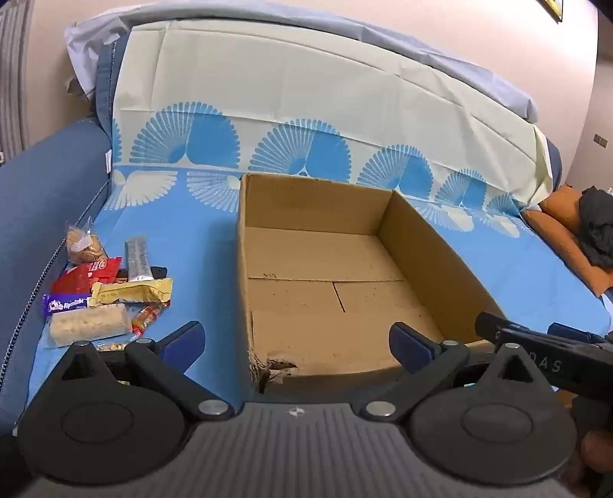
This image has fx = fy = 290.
From where the camera stands, is the spot at pixel (437, 324) or the spot at pixel (236, 104) closer?
spot at pixel (437, 324)
Depth reading at the spot at pixel (321, 130) in mm? Leave out the unit.
678
The spot at pixel (236, 104) is how far from the spot at pixel (257, 18) in mm? Leave out the unit.
245
Is the spot at pixel (81, 221) less than 290 mm from the camera?
Nope.
Can you tell how far the spot at pixel (508, 178) is from the camera in mm? Leave out the unit.
903
